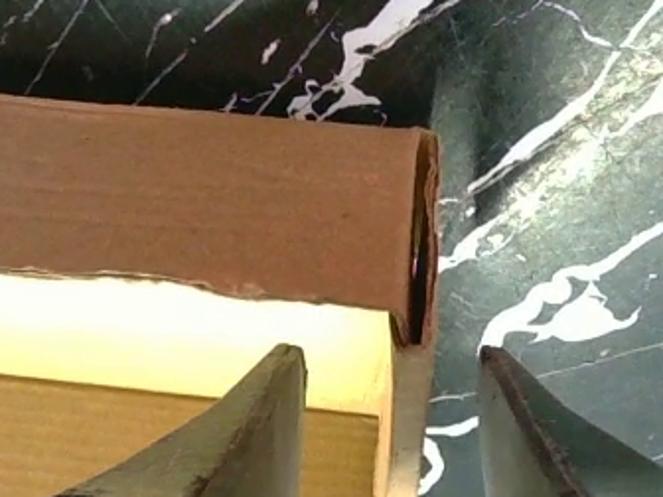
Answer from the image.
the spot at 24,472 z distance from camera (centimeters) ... 18.9
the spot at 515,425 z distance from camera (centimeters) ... 9.8
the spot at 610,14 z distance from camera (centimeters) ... 13.0
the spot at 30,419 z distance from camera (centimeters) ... 19.8
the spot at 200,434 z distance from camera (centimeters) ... 9.9
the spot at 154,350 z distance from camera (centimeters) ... 19.4
